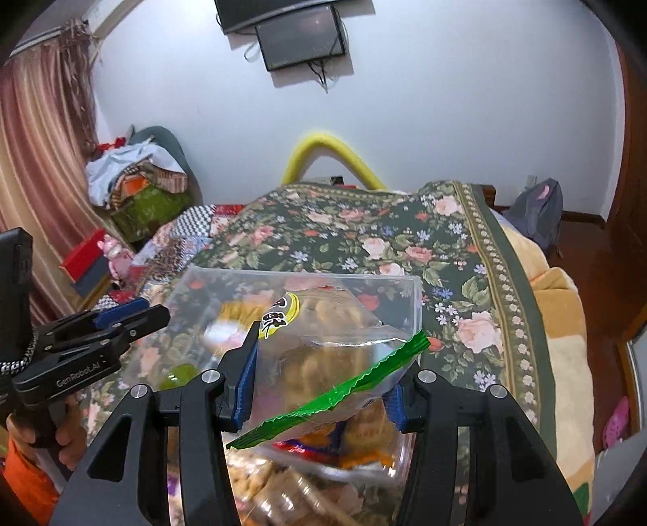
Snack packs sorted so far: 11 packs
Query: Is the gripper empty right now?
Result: No, it is holding something between its jaws.
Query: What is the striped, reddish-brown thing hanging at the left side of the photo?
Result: It is a curtain.
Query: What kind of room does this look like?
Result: A bedroom
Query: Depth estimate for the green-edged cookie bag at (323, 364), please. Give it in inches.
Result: 3.7 inches.
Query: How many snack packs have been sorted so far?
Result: So far, 11 packs have been sorted.
